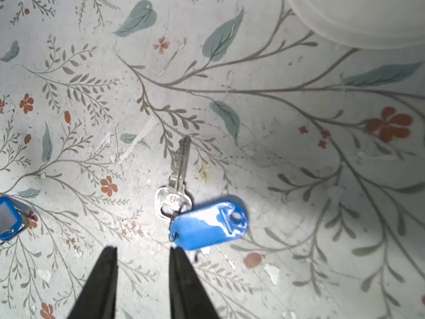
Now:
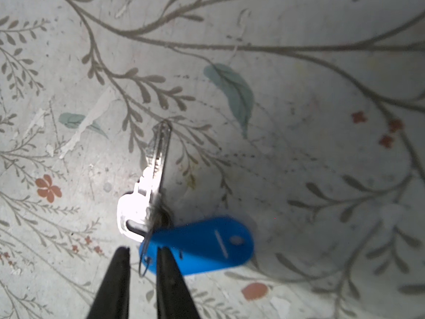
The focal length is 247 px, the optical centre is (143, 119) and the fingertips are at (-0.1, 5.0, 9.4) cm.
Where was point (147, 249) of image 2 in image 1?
[174, 227]
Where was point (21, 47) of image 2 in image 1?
[101, 94]
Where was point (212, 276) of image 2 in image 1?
[221, 249]
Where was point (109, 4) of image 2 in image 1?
[154, 69]
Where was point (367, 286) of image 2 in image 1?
[330, 250]
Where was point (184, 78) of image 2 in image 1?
[198, 109]
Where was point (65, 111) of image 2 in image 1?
[124, 132]
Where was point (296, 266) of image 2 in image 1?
[279, 237]
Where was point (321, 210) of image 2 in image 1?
[290, 193]
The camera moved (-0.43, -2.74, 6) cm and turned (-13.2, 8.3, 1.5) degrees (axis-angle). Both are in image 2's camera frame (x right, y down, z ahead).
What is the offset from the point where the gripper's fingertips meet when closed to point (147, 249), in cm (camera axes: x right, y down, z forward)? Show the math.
In image 1: (174, 227)
Lens distortion: small
With the camera's turn undone = (174, 227) rotated by (13.2, -8.3, -1.5) degrees = (139, 163)
Shift in y = 163 - 249 = -86 px
Pixels from centre = 163 - 119 = 44 px
Depth = (focal length * move down - pixels from centre * move ahead) / shift = (247 * (-2.74) - 44 * 6) / (-86) = (-676.78 - 264) / (-86) = -940.78 / (-86) = 10.9 cm
Right of the camera ~ 0.2 cm
Down from the camera ~ 5.4 cm
From the fingertips = (right, down, depth) - fingertips = (0.2, 5.4, 10.9) - (-0.1, 5.0, 9.4) = (0.3, 0.4, 1.5) cm
Between the fingers? maybe
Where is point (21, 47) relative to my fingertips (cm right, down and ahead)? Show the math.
In image 1: (101, 94)
Lens distortion: small
With the camera's turn undone = (101, 94) rotated by (13.2, -8.3, -1.5) degrees = (58, 34)
Shift in x = 58 - 21 = 37 px
Pixels from centre = 58 - 143 = -85 px
Depth = (focal length * move right - pixels from centre * move ahead) / shift = (247 * (-0.43) - (-85) * 6) / 37 = (-106.21 - (-510)) / 37 = 403.79 / 37 = 10.9 cm
Right of the camera ~ -5.4 cm
Down from the camera ~ -3.0 cm
From the fingertips = (right, down, depth) - fingertips = (-5.4, -3.0, 10.9) - (-0.1, 5.0, 9.4) = (-5.3, -8.0, 1.5) cm
Between the fingers? no
